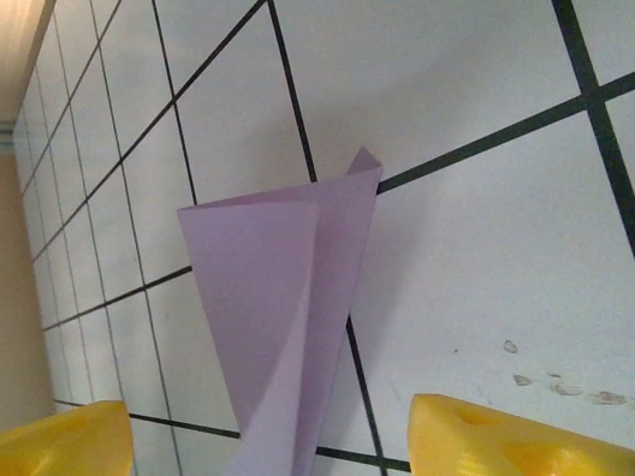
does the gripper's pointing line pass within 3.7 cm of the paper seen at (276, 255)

Yes.

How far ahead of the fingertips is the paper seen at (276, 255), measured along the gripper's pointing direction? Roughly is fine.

About 11 cm.

